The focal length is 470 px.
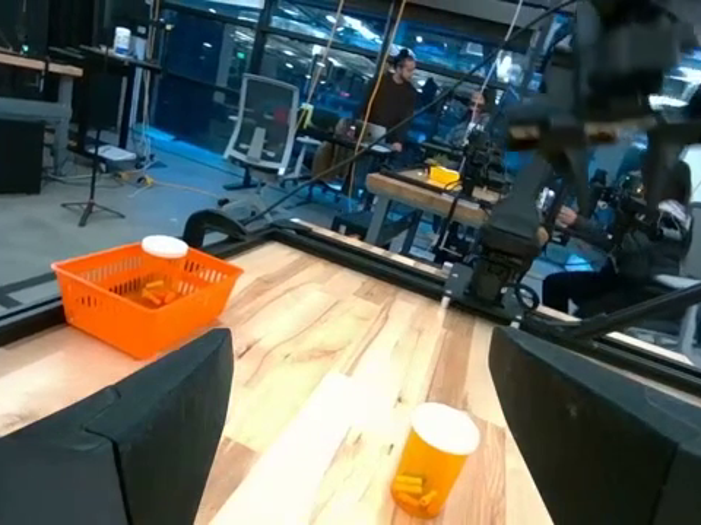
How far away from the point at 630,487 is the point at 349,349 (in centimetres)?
46.4

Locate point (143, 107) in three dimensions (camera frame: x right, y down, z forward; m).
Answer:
(-1.583, -1.190, 3.529)

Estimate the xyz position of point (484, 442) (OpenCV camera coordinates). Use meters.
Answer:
(0.120, 0.162, 0.429)

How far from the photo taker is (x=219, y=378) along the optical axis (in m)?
0.093

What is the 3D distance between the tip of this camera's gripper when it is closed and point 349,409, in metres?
0.327

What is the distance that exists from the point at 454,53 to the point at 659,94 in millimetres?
3298

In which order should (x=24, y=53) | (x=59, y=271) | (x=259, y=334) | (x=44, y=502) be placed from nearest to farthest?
(x=44, y=502) → (x=59, y=271) → (x=259, y=334) → (x=24, y=53)

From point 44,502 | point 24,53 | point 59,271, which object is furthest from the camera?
point 24,53

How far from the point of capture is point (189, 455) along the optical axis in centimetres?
8.0

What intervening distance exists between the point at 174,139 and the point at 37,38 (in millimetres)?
1490

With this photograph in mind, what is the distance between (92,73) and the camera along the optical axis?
3.151 m

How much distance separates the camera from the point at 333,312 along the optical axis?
607mm

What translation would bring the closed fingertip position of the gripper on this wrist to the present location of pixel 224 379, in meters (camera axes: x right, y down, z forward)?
(-0.030, 0.004, -0.013)

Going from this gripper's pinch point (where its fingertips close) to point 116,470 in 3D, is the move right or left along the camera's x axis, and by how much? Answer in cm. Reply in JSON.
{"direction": "left", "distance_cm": 3.3}

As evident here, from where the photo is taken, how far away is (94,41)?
309.9cm

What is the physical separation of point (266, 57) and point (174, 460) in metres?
4.095

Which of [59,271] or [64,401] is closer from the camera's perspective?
[64,401]

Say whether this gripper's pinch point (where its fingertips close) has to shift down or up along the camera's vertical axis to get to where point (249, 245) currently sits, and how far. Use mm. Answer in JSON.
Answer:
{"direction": "up", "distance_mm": 47}

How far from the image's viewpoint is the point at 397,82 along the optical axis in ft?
11.206

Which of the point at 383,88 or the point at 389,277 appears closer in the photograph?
the point at 389,277

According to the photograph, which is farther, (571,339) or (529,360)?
(571,339)

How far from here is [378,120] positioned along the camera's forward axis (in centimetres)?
349.7

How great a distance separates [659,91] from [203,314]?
0.434 m

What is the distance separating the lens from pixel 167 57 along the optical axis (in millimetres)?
3927

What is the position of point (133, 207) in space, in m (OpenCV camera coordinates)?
(-1.531, -0.386, 3.248)

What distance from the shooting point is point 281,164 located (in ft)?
8.692

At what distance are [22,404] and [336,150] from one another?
10.819 feet
